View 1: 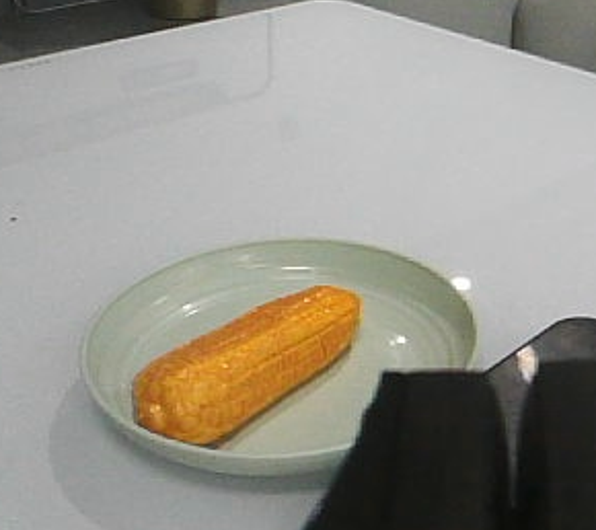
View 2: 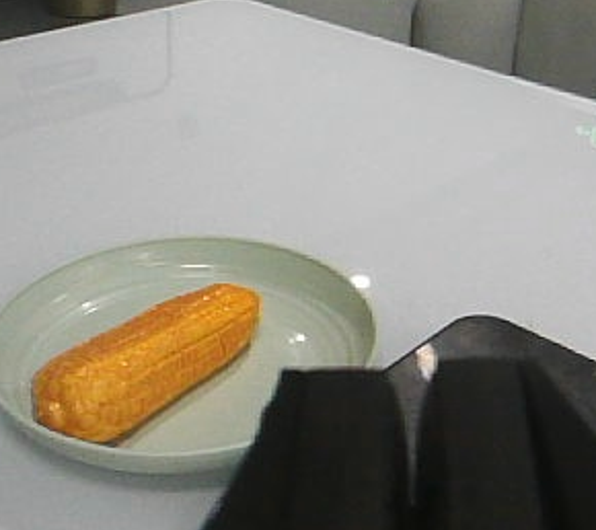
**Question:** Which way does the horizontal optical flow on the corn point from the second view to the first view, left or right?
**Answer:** Right.

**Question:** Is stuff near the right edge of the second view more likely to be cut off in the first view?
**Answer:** Yes.

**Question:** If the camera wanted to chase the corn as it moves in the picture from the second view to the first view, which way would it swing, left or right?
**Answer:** Right.

